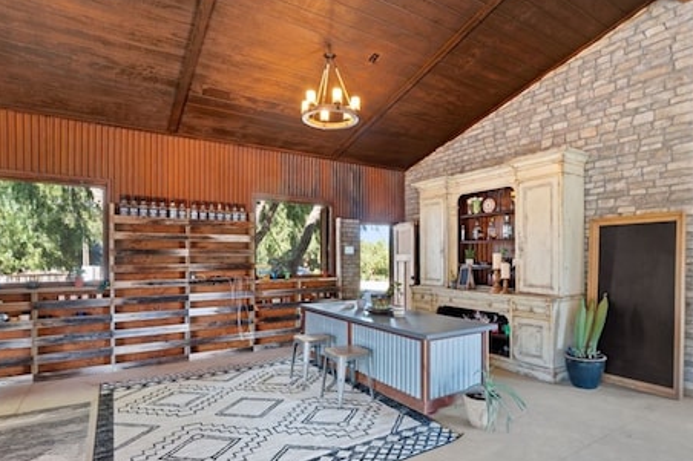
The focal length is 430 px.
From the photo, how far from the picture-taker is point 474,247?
6.67 m

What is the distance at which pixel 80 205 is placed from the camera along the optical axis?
596cm

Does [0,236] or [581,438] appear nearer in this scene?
[581,438]

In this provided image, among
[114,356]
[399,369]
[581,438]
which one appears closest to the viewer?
[581,438]

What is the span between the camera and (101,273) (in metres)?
5.96

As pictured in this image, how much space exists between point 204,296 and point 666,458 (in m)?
5.70

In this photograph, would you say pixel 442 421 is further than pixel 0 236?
No

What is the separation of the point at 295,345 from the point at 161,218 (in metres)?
2.66

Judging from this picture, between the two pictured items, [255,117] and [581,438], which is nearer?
[581,438]

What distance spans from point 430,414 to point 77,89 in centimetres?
532

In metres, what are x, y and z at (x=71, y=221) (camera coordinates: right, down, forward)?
(-3.63, -0.10, 5.94)

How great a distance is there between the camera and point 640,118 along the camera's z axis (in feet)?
15.4

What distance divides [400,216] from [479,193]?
2.15 metres

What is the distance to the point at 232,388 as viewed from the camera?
478 centimetres

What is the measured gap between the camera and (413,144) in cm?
749

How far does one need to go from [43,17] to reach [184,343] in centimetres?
410

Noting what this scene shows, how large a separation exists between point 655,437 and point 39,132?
24.1 ft

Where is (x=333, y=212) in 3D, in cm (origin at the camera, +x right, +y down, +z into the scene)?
(-21, -31, 765)

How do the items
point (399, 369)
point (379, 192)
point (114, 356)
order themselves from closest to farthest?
point (399, 369) < point (114, 356) < point (379, 192)

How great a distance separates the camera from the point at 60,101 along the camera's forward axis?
5.45 meters

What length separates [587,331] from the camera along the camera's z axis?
461 cm

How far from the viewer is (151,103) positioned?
568cm

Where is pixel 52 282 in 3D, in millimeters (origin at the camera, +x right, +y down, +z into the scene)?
(-3772, 694, 5744)
